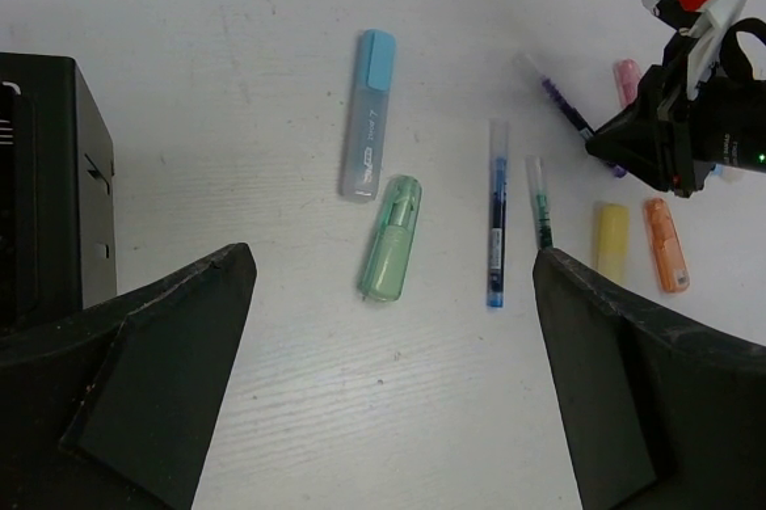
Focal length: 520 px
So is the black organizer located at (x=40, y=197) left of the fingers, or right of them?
Left.

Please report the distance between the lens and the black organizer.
6.3 in.

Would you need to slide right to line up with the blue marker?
No.

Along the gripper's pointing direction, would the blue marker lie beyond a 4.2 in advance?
Yes.

